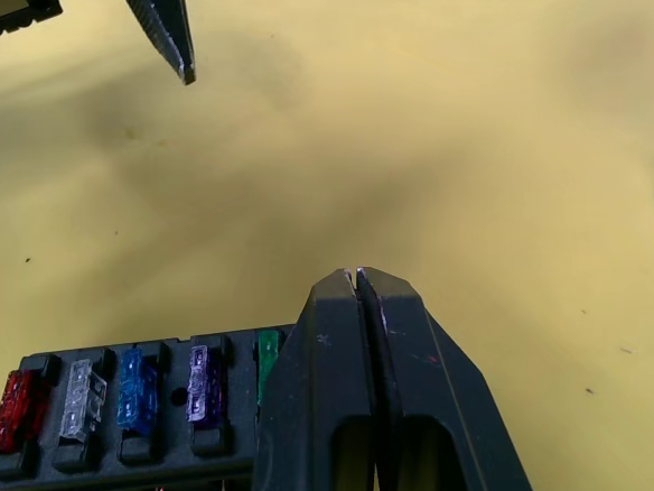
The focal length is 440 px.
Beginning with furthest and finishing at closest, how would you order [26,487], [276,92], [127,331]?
[276,92]
[127,331]
[26,487]

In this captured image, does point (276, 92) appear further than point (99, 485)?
Yes

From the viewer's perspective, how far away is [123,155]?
0.681 ft

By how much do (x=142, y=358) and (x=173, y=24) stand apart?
86 millimetres

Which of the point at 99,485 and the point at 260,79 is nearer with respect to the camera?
the point at 99,485

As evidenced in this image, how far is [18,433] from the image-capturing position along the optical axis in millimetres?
91

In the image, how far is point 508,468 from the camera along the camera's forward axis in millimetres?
57

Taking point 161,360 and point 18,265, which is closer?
point 161,360

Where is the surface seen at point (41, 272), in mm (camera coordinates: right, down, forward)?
(-112, 11, 170)

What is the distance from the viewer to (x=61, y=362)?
10.2cm

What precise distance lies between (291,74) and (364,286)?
183 mm

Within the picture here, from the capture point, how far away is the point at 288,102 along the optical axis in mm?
226

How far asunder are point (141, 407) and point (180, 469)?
1.5cm

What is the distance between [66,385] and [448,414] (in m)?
0.086

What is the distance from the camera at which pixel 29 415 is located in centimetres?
9.4

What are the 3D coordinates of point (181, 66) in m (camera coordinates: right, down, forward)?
(-0.038, -0.047, 0.115)

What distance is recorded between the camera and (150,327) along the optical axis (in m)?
0.154

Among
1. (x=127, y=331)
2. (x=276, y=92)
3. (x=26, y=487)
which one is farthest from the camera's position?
(x=276, y=92)

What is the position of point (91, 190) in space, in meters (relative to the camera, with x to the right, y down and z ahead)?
(-0.106, -0.025, 0.195)

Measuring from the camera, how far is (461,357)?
0.070 meters

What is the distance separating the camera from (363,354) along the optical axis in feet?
0.219

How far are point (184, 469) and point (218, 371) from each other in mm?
21

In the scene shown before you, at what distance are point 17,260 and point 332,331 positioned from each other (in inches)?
6.42
